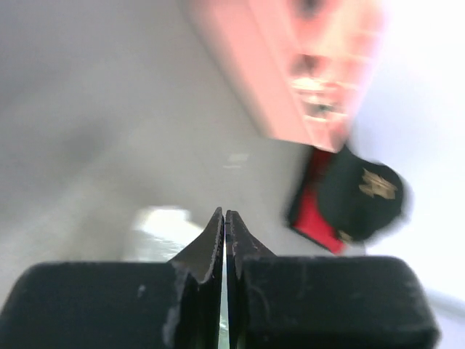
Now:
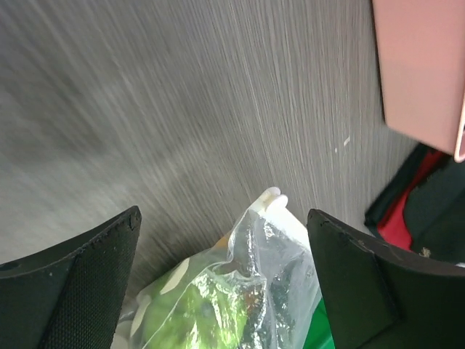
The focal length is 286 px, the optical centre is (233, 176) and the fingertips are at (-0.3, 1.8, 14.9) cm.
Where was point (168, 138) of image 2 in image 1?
[61, 176]
